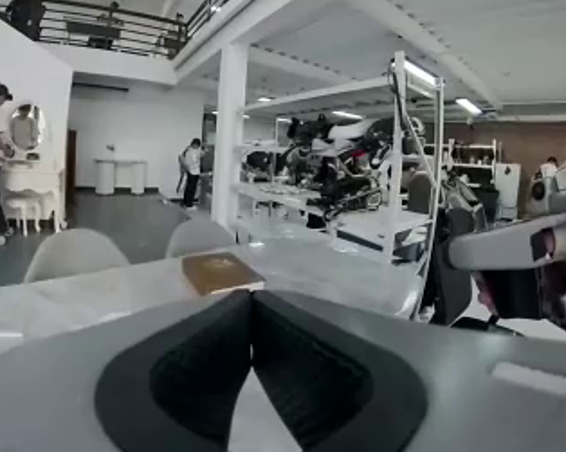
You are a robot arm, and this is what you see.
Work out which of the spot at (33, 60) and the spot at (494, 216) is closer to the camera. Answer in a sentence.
Of the spot at (494, 216) and the spot at (33, 60), the one nearer the lens is the spot at (33, 60).
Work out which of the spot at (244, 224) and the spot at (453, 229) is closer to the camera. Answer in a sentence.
Of the spot at (453, 229) and the spot at (244, 224), the one nearer the lens is the spot at (453, 229).
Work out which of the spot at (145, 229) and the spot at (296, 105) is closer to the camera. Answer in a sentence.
Of the spot at (296, 105) and the spot at (145, 229), the one nearer the lens is the spot at (296, 105).
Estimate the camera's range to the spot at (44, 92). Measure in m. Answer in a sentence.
The distance between the lens and the spot at (44, 92) is 2.29 m.
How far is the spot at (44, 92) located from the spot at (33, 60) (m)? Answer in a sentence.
In the real scene, the spot at (44, 92) and the spot at (33, 60) are separated by 0.45 m, point to point.
